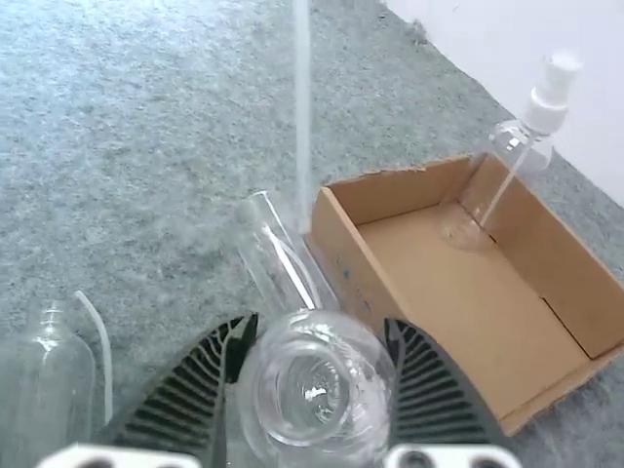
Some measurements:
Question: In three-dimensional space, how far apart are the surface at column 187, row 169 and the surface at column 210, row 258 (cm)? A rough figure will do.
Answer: 8 cm

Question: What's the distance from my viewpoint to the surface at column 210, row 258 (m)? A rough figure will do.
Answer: 0.27 m

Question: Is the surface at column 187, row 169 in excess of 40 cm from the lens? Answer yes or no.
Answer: No

